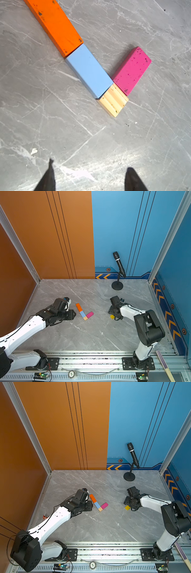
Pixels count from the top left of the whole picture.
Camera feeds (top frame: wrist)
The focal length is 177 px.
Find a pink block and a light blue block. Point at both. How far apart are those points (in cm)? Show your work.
Pink block: pixel (131, 70), depth ≈ 23.3 cm
Light blue block: pixel (88, 70), depth ≈ 21.4 cm
Difference across the image ≈ 5.5 cm
Depth difference = 23.3 - 21.4 = 1.9 cm
Distance = √(difference across the image² + depth difference²) = √(5.5² + 1.9²) = 5.8 cm
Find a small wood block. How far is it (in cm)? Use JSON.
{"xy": [113, 99], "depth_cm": 22.1}
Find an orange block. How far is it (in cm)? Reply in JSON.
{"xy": [51, 17], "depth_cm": 20.7}
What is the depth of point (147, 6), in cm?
27.1
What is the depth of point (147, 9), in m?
0.270
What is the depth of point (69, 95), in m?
0.219
